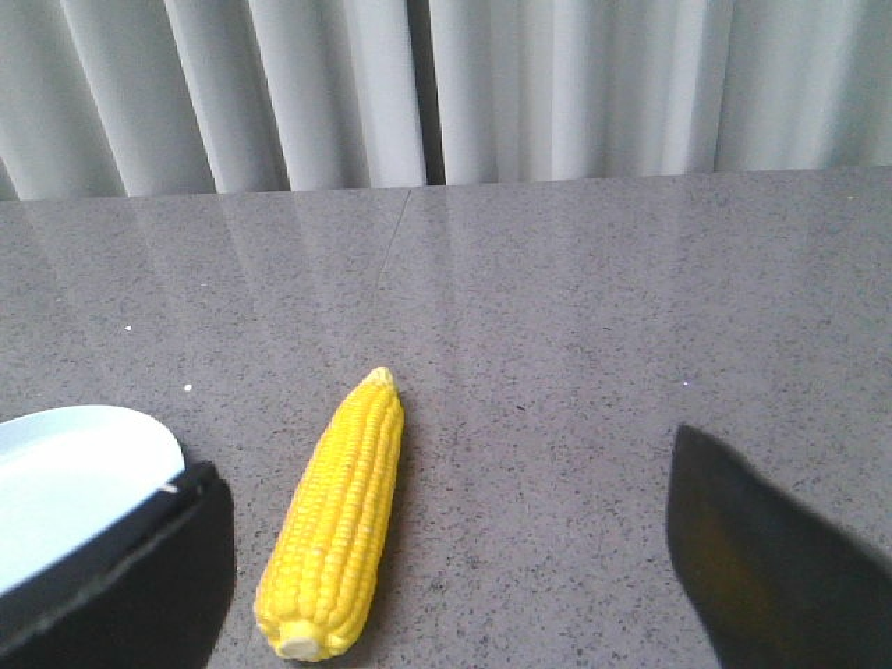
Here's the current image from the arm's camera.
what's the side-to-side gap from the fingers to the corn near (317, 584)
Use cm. 5.6 to the left
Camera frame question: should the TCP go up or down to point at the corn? down
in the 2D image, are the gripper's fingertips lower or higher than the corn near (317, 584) higher
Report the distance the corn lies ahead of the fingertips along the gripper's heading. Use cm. 13.2
